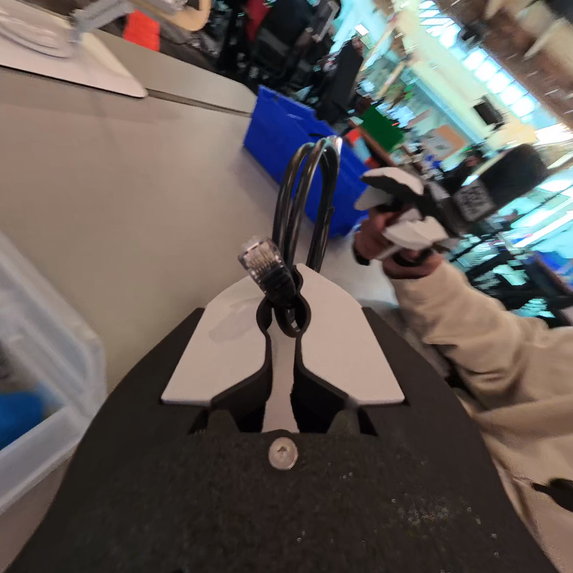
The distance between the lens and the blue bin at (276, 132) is 17.0 inches.
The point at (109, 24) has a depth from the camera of 77.8 inches.
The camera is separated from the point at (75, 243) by 7.7 inches.
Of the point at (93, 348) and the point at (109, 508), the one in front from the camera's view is the point at (109, 508).
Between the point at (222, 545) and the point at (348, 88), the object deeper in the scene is the point at (348, 88).
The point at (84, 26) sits 13.4 inches from the camera.
